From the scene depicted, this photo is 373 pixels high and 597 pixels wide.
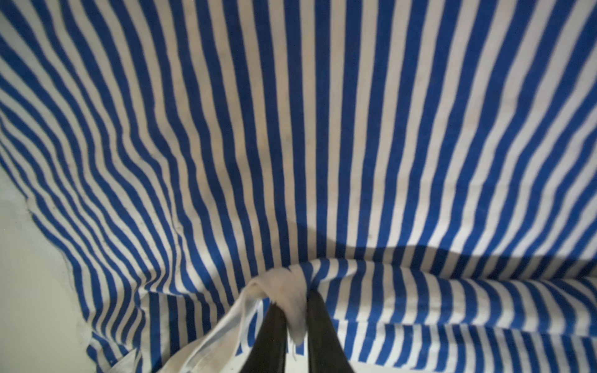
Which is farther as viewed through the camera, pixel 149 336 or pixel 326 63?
pixel 149 336

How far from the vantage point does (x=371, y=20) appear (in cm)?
6.8

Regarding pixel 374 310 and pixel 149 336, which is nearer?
pixel 374 310

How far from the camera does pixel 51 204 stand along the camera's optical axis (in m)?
0.124

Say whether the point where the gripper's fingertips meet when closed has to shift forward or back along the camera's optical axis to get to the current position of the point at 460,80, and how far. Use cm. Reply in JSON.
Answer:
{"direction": "back", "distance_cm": 2.3}

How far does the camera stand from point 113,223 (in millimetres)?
125

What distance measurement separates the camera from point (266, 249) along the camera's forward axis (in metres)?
0.115

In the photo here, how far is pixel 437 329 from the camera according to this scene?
0.361 ft

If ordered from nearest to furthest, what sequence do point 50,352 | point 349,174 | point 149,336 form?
1. point 349,174
2. point 149,336
3. point 50,352

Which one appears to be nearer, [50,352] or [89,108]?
[89,108]

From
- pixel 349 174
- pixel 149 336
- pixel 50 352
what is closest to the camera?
pixel 349 174

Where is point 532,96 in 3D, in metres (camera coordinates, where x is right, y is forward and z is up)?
(0.078, 0.069, 0.028)

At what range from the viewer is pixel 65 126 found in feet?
0.328

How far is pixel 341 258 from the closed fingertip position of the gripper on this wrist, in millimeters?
32

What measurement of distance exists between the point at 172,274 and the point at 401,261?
13.6cm

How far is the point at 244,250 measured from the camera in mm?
118

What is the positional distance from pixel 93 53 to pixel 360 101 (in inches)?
4.25

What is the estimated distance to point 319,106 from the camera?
0.275ft

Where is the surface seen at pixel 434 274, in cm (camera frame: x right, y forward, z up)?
(7.1, 10.8, -4.3)

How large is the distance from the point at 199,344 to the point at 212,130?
11.5 centimetres

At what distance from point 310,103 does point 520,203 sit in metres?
0.092

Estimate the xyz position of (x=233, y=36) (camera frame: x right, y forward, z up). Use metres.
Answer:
(-0.024, 0.077, 0.052)

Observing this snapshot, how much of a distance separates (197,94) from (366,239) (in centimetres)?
10.0

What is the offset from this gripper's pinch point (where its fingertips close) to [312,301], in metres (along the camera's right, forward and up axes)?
(0.007, -0.009, 0.007)

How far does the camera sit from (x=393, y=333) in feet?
0.367

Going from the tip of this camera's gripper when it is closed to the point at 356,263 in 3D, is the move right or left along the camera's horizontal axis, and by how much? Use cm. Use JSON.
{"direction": "right", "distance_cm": 3.2}

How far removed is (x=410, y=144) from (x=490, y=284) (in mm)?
80
